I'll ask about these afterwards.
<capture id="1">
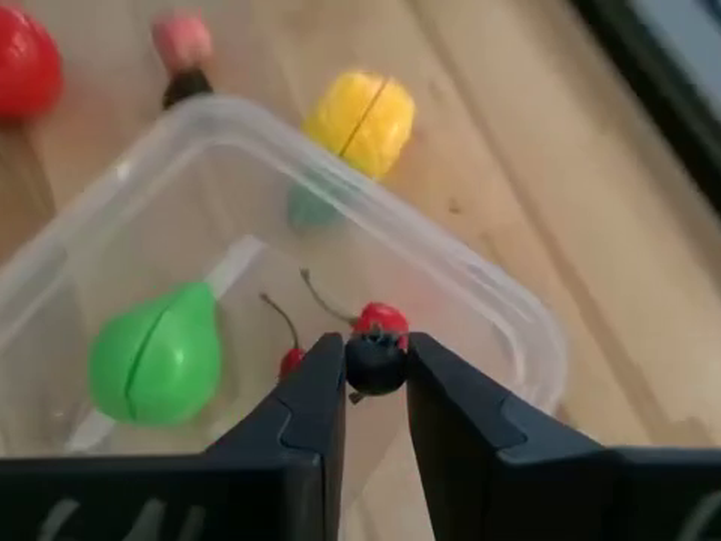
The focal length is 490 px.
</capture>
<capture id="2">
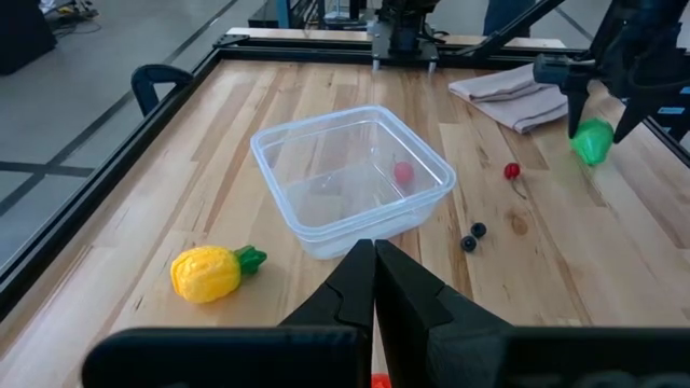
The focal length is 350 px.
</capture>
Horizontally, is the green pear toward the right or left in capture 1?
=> Left
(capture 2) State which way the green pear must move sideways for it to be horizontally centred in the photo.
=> Left
